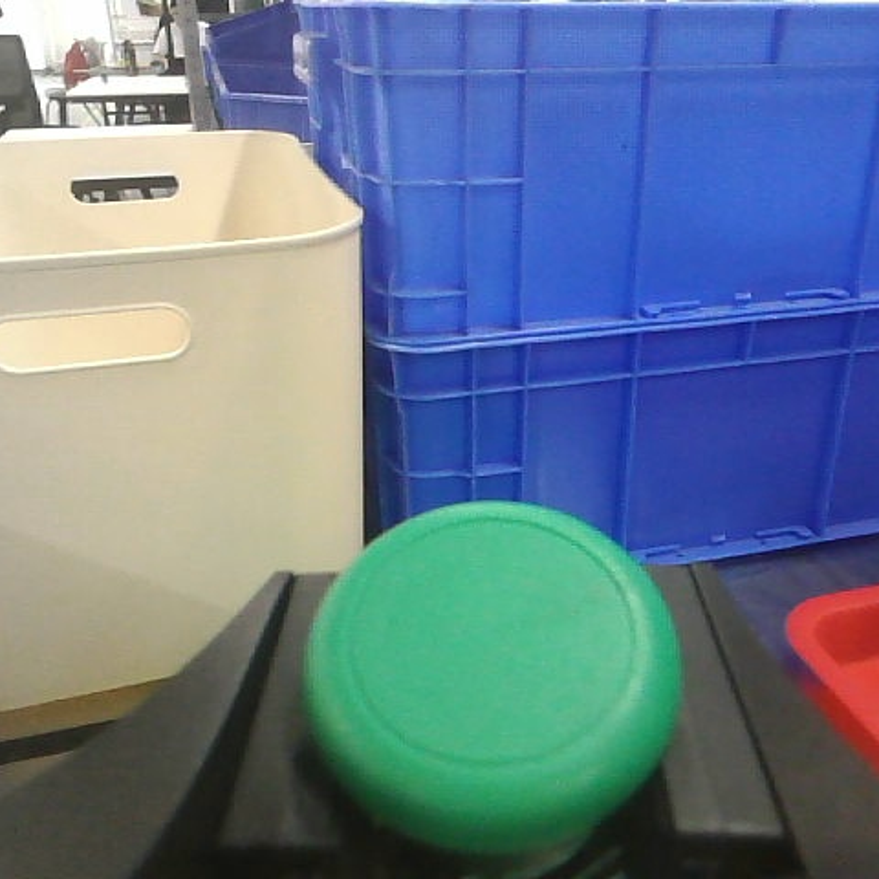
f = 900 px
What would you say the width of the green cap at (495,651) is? Looks like 0.035 m.
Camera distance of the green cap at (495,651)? Estimated at 0.087 m.
